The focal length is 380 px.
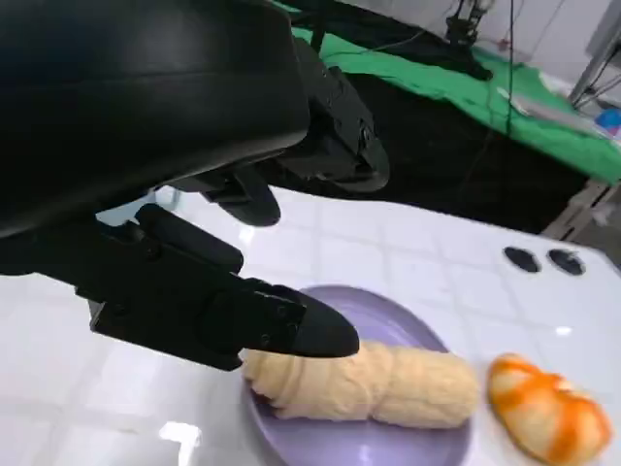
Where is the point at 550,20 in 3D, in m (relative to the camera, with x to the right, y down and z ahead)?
(1.028, -0.939, 1.651)

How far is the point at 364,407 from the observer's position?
282 mm

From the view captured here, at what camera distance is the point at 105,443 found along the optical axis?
26.4cm

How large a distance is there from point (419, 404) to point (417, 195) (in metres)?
0.719

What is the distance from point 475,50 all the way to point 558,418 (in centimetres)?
135.3

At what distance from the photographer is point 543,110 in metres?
0.964

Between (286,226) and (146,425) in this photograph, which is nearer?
(146,425)

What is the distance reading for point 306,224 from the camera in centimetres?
52.1

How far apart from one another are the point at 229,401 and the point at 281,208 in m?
0.291

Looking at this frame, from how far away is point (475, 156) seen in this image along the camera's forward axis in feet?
2.884

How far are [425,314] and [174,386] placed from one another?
0.899 ft

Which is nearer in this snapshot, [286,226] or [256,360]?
[256,360]

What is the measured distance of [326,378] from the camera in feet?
0.891

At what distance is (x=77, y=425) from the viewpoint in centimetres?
26.8

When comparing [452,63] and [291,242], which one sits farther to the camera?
[452,63]

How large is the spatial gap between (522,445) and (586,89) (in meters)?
1.325

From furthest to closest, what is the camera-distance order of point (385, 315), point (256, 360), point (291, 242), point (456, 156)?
1. point (456, 156)
2. point (291, 242)
3. point (385, 315)
4. point (256, 360)

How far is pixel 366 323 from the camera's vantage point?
1.261ft

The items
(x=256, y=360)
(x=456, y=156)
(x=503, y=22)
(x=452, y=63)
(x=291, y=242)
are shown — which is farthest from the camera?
(x=503, y=22)

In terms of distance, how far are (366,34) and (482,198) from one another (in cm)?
53.2

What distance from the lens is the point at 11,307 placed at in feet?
1.075

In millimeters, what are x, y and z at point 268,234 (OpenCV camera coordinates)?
(-60, 0, 487)

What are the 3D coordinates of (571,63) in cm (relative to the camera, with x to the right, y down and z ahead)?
(117.2, -78.5, 172.5)
